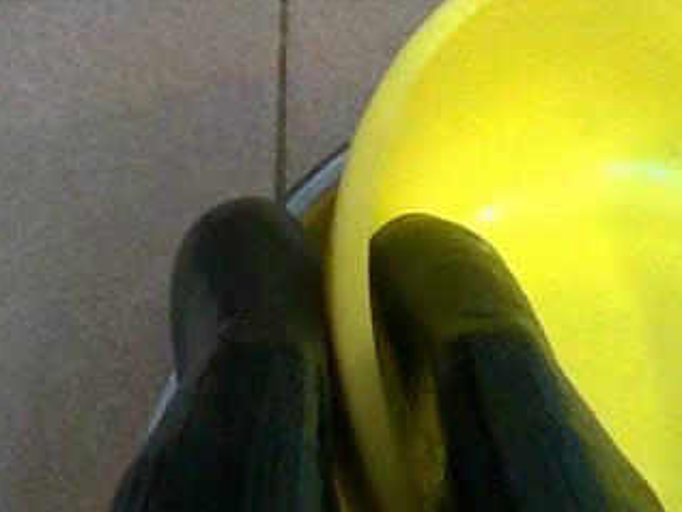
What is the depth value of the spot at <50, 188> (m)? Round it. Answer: Roughly 0.17m.
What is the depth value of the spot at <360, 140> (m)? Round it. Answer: Roughly 0.09m.
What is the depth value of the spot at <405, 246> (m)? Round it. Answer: Roughly 0.09m.
